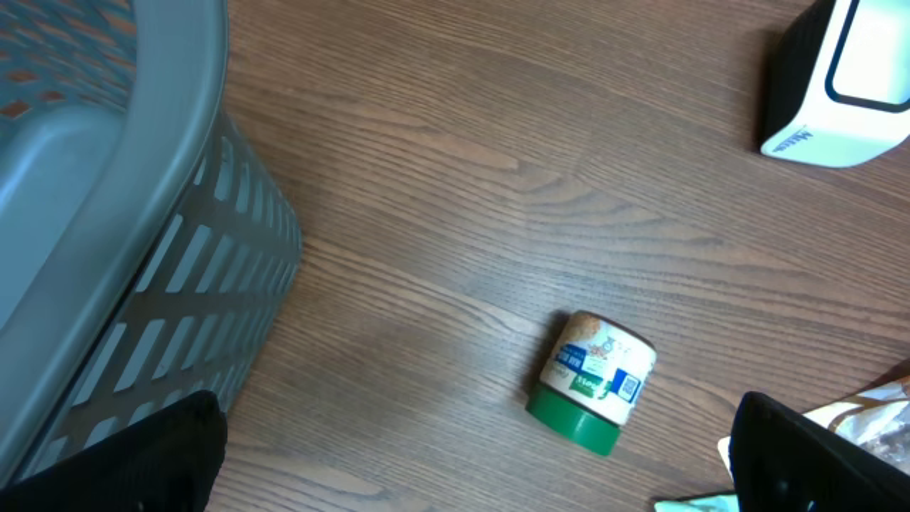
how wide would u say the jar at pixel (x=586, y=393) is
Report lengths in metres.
0.062 metres
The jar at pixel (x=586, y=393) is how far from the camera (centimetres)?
30.6 centimetres
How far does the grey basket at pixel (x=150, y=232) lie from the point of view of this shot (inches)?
3.9 inches
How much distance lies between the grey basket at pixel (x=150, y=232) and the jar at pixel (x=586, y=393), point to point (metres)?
0.274 metres
